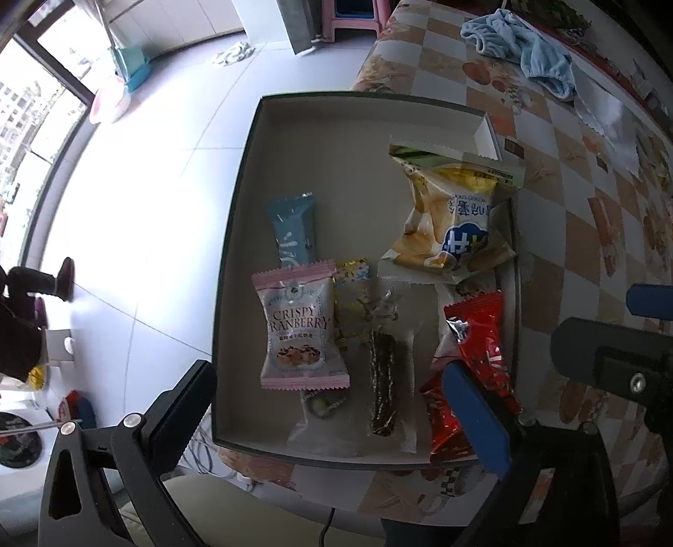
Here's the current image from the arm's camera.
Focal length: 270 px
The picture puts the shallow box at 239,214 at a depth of 20.2 cm.
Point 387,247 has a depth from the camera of 20.3 cm.
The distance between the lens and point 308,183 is 22.1 cm.
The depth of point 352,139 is 22.5 cm.
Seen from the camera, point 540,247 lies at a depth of 20.0 cm.
